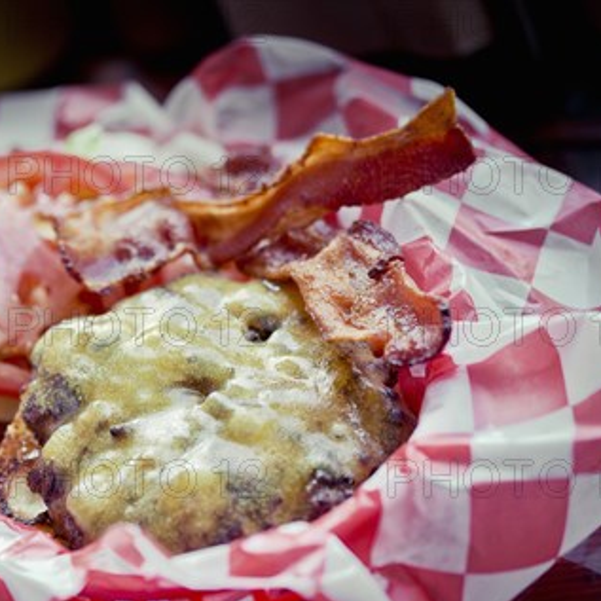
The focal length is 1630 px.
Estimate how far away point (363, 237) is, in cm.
43.8
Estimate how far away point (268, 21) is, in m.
0.573
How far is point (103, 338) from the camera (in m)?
0.436
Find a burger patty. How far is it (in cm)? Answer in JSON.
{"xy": [190, 419], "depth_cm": 41.0}
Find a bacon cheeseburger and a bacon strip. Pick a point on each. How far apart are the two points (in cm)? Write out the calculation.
Bacon cheeseburger: pixel (165, 334), depth ≈ 43.0 cm
Bacon strip: pixel (262, 211), depth ≈ 46.1 cm
Offset across the image ≈ 4.5 cm
Depth offset = 46.1 − 43.0 = 3.1 cm
Total distance = √(offset across the image² + depth offset²) = √(4.5² + 3.1²) = 5.5 cm
